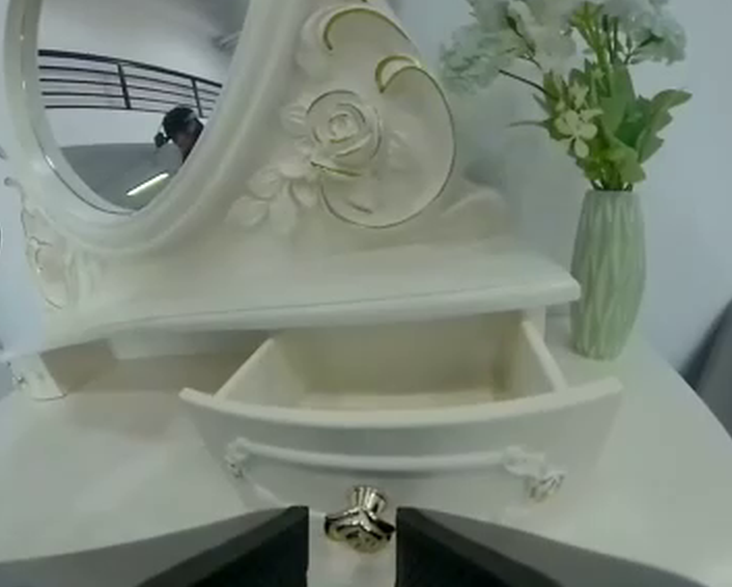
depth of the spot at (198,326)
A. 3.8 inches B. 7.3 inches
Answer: B
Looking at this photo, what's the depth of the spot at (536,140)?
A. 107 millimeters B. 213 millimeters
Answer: B
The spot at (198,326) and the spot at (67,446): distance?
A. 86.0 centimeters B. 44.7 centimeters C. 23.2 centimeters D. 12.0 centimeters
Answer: C
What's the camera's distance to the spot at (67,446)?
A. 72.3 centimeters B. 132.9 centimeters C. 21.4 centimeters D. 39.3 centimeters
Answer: C
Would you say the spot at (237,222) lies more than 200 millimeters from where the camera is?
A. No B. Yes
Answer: B
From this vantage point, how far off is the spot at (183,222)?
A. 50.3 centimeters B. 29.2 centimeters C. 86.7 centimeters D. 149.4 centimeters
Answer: B
